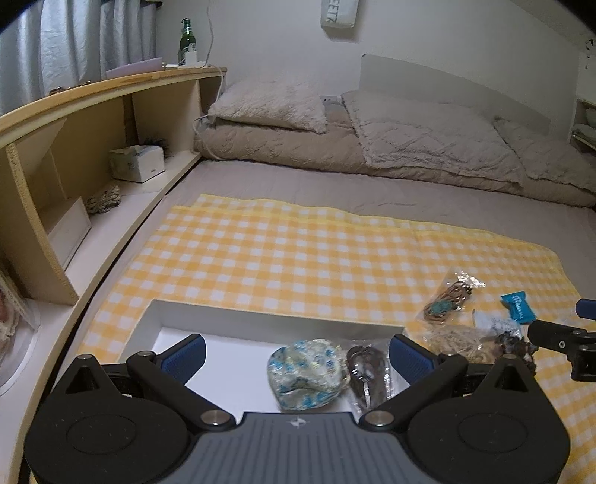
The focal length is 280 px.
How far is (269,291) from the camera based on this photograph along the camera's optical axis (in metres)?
0.41

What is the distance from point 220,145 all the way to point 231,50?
0.54 m

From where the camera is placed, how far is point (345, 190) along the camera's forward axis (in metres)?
0.72

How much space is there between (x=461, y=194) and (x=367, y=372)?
2.449 feet

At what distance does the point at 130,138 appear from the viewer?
0.74 meters

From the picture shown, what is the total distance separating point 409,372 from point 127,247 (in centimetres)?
51.0

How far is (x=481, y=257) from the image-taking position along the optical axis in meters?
0.52

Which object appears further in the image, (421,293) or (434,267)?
(434,267)

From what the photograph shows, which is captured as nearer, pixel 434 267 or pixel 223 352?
pixel 223 352

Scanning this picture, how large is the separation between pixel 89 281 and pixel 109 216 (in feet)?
0.70

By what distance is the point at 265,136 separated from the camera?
0.78m

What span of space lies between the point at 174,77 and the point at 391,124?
687mm

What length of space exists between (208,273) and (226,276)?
0.103ft

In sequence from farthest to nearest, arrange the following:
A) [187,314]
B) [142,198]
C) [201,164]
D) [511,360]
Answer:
[201,164]
[142,198]
[187,314]
[511,360]

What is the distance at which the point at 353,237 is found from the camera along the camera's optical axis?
1.788 ft

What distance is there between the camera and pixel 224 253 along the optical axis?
0.47 m

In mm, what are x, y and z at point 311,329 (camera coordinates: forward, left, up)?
(323, -15, -67)

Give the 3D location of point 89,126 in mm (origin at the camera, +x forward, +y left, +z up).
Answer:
(504, 558, 390)

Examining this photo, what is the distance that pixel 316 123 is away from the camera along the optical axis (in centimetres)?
80.3

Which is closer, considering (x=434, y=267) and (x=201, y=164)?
(x=434, y=267)

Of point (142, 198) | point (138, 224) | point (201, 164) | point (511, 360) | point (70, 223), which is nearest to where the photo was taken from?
point (511, 360)

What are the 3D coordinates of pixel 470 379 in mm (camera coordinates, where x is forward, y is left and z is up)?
(79, -61, -38)

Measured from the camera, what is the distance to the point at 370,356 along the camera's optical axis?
32.0cm
